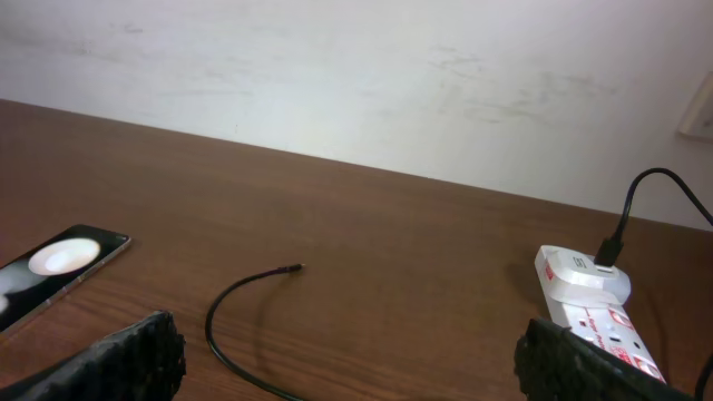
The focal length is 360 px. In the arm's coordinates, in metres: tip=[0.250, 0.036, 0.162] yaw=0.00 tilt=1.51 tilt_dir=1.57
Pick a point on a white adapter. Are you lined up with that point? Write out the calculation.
White adapter: pixel (585, 287)
Where the gripper would land if lowered vertically: below the picture
Gap right in the picture ≈ 0.222 m
Gap up in the picture ≈ 0.184 m
Picture right, in the arm's axes = (cos(yaw), sin(yaw)) = (cos(0.00), sin(0.00)) = (1.000, 0.000)
Picture up, in the arm's axes = (-sin(yaw), cos(yaw)) = (0.000, 1.000)
Move = gap right · picture right + gap up · picture up = 0.222 · (1.000, 0.000) + 0.184 · (0.000, 1.000) = (0.222, 0.184) m
New position = tip + move = (0.250, 0.036) + (0.222, 0.184) = (0.472, 0.220) m
Distance to move = √(0.222² + 0.184²) = 0.288 m
Lined up (within 0.02 m)? 0.288 ≥ 0.02, so no
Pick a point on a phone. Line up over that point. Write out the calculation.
Phone: pixel (40, 276)
Where the gripper would land if lowered vertically: below the picture
Gap right in the picture ≈ -0.270 m
Gap up in the picture ≈ 0.183 m
Picture right, in the arm's axes = (cos(yaw), sin(yaw)) = (cos(0.00), sin(0.00)) = (1.000, 0.000)
Picture up, in the arm's axes = (-sin(yaw), cos(yaw)) = (0.000, 1.000)
Move = gap right · picture right + gap up · picture up = -0.270 · (1.000, 0.000) + 0.183 · (0.000, 1.000) = (-0.270, 0.183) m
New position = tip + move = (0.250, 0.036) + (-0.270, 0.183) = (-0.020, 0.219) m
Distance to move = √((-0.270)² + 0.183²) = 0.326 m
Lined up before the move (within 0.02 m)? 0.326 ≥ 0.02, so no
